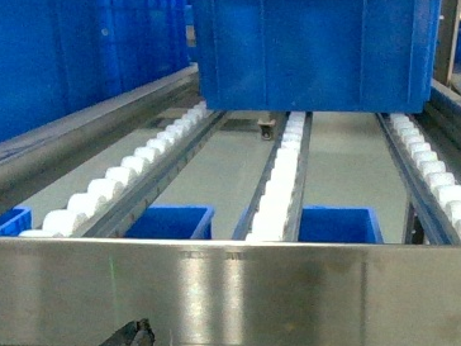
(1) how far r the fingers from the steel rail located at (275, 292)
Use a full sentence.
Solution: Right now, the steel rail located at (275, 292) is 16.8 cm from the gripper tips.
